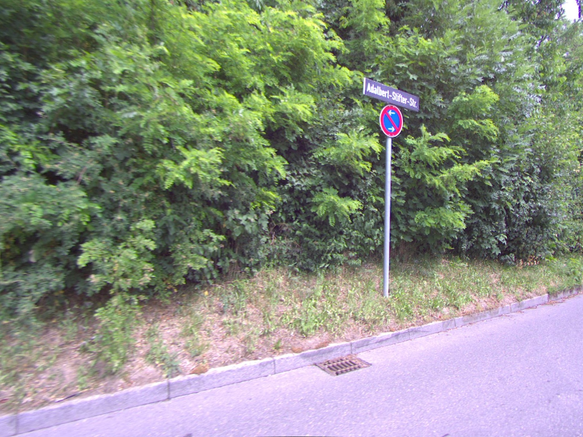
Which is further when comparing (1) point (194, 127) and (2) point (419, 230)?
(2) point (419, 230)

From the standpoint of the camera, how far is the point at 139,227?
10.7ft

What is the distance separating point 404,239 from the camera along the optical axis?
6.04 m

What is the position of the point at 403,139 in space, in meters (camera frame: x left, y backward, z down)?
(-1.72, -5.47, -1.17)

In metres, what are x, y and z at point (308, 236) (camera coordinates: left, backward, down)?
(-0.24, -5.11, 0.25)

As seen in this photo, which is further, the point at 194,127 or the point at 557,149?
the point at 557,149

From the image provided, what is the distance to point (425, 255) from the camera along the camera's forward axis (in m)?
6.48

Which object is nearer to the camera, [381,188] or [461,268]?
[381,188]

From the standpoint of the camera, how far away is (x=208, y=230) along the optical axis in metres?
4.25

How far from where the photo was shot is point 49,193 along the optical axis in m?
2.95

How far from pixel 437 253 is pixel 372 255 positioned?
1586 millimetres

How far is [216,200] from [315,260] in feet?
6.49

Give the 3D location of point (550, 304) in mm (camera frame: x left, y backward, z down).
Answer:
(-4758, -6446, 1522)

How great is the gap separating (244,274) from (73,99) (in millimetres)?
2566

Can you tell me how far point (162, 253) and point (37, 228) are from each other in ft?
4.63

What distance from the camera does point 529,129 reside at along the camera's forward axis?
6.81 m

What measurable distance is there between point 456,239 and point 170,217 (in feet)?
18.4

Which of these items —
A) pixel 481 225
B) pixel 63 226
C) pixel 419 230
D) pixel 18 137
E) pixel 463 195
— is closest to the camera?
pixel 63 226

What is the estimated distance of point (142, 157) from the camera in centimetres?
347

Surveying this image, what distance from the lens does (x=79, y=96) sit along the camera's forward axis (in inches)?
117

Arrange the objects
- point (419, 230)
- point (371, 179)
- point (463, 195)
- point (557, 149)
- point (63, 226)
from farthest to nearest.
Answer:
point (557, 149), point (463, 195), point (419, 230), point (371, 179), point (63, 226)

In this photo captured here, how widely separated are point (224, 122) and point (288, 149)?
2.18 m

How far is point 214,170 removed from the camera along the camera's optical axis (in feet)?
10.6
